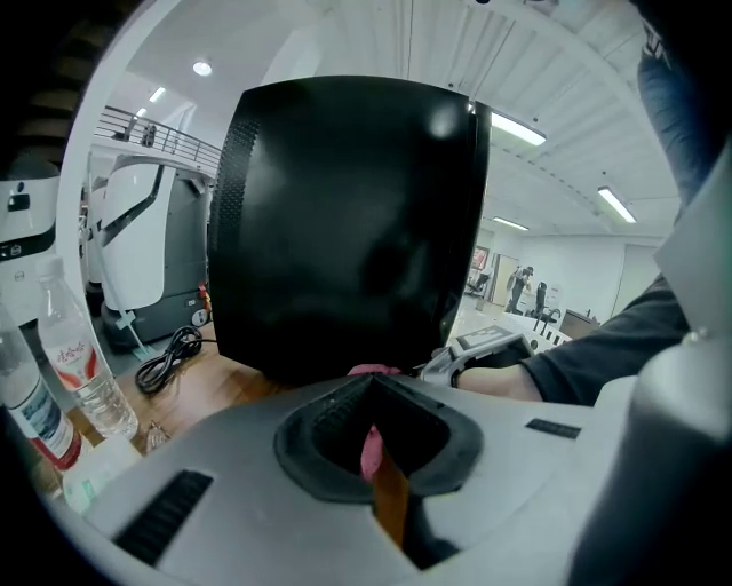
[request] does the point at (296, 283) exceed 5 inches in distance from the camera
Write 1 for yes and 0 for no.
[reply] 1
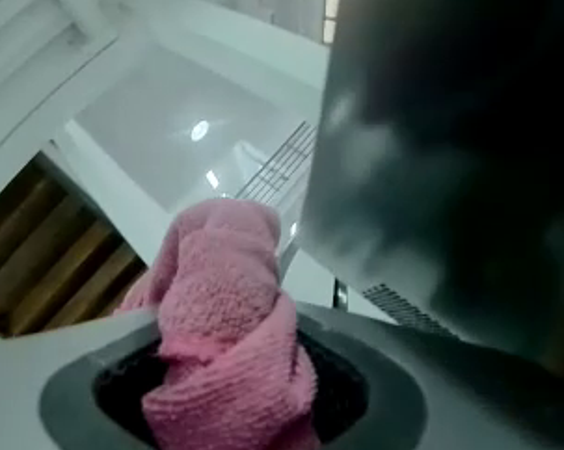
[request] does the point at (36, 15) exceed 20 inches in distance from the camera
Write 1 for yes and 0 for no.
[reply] 1
